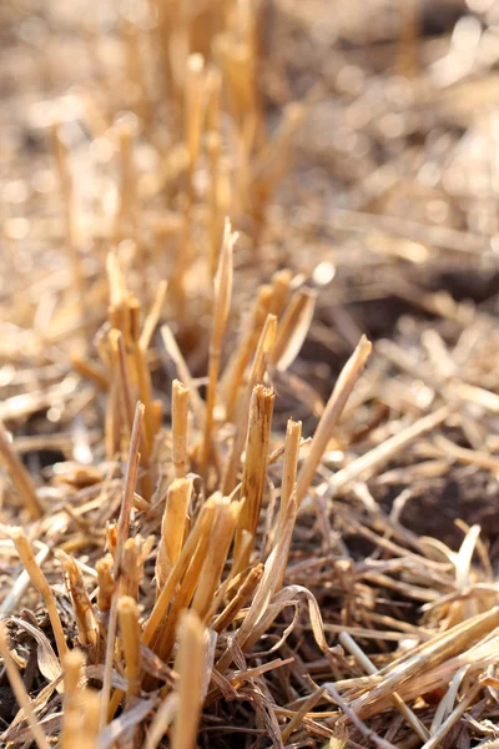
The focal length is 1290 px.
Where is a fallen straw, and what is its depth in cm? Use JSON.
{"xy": [394, 695], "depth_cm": 48.1}
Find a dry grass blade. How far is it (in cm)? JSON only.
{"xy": [120, 556], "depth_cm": 44.1}
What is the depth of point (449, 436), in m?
0.649
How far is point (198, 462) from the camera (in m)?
0.548
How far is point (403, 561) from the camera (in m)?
0.545
